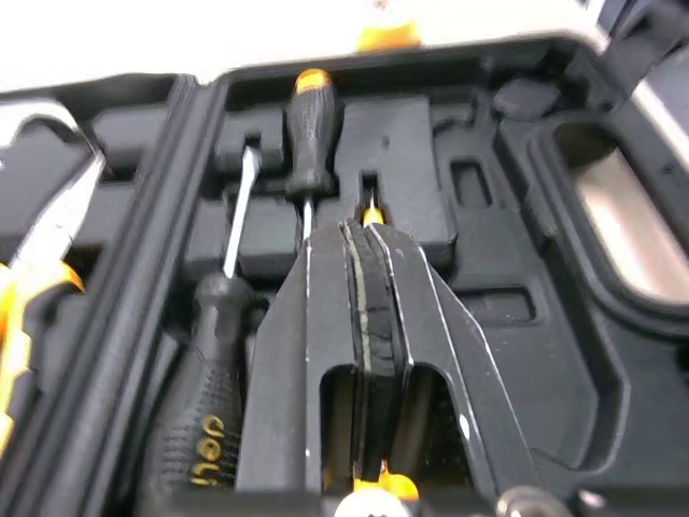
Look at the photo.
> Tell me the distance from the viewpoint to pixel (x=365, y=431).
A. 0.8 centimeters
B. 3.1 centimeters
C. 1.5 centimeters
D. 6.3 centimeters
D.
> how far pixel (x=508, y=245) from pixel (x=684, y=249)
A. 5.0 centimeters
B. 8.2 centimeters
A.
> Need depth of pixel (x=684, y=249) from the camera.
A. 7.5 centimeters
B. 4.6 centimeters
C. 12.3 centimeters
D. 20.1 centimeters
C.
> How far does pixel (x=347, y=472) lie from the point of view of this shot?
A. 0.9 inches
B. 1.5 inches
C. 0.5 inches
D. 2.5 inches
D.
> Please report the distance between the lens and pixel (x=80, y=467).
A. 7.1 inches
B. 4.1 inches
B.
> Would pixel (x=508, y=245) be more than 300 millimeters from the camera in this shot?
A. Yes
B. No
B.
